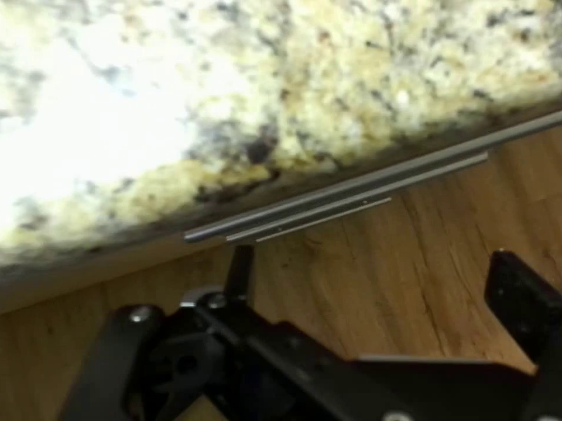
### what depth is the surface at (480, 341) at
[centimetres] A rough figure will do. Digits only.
91

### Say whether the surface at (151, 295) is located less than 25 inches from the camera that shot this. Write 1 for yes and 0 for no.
0

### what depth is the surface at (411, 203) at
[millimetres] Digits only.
941

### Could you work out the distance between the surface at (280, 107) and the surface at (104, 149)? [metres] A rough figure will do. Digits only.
0.05

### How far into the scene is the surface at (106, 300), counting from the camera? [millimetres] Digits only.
1023

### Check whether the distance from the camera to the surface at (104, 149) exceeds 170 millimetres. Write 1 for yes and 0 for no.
0

